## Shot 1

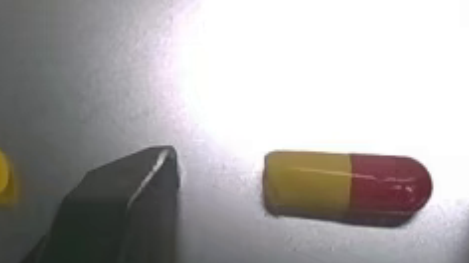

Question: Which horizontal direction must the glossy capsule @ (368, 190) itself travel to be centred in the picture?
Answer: Left.

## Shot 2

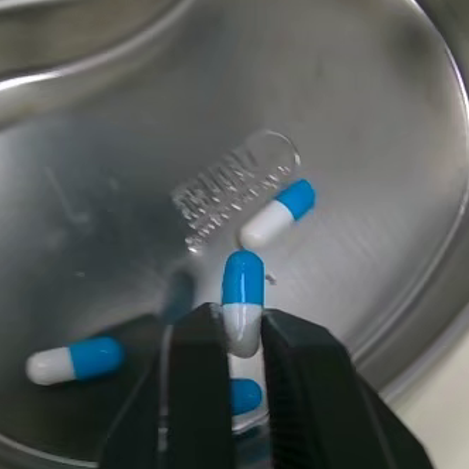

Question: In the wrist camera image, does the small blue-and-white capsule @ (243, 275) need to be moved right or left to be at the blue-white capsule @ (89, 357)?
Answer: Left.

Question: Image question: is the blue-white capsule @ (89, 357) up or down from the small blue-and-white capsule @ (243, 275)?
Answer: Down.

